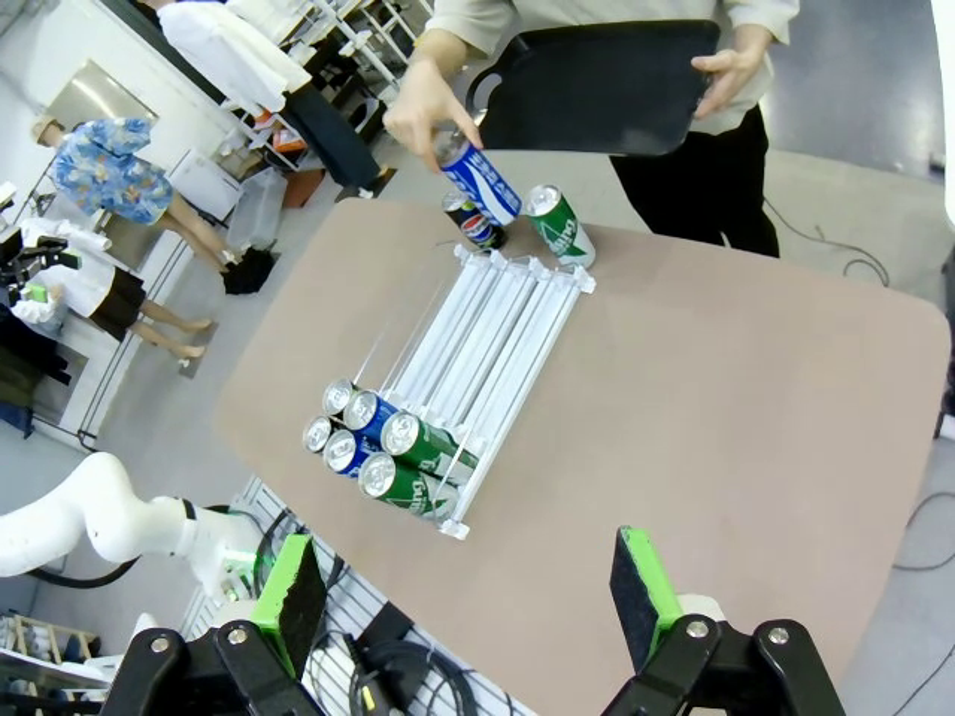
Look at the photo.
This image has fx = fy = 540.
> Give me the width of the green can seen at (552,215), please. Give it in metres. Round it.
0.05
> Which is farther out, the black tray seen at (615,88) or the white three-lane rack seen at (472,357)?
white three-lane rack
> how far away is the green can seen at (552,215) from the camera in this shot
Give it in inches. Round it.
25
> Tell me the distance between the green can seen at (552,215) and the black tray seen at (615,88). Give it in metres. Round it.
0.18
